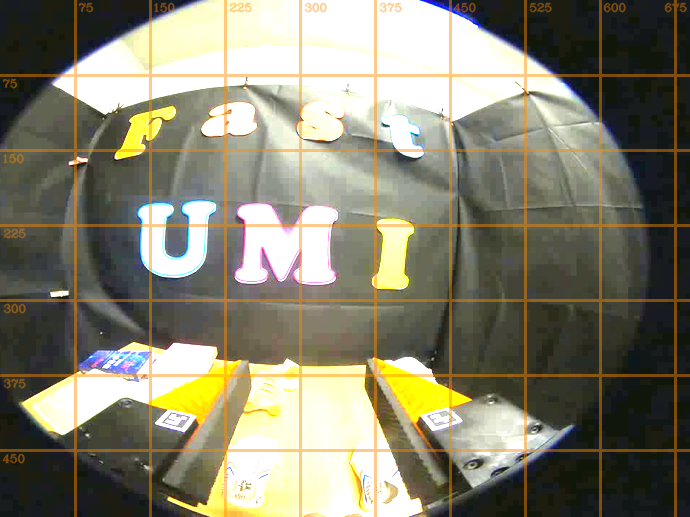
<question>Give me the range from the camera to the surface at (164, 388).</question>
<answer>36.1cm</answer>
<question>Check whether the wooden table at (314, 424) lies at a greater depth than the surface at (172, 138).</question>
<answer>No</answer>
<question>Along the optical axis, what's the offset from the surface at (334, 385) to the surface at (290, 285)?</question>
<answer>19.1cm</answer>
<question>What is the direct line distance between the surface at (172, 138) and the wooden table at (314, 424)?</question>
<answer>122.8cm</answer>
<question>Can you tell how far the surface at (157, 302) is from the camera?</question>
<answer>67.1cm</answer>
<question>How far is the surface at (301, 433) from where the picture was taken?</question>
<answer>37.2cm</answer>
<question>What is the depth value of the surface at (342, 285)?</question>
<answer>84.2cm</answer>
